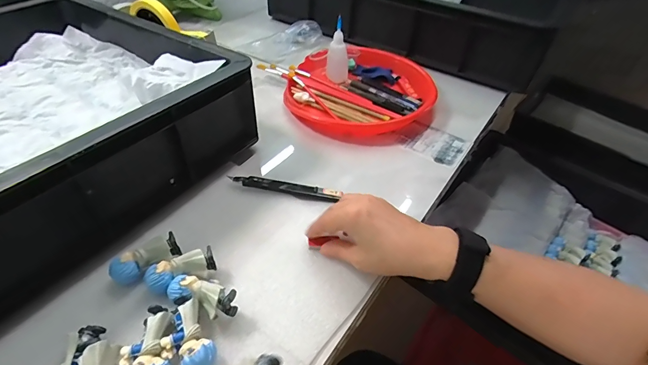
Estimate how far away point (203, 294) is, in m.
0.310
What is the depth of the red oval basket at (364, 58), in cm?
61.0
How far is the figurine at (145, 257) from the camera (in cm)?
34.9
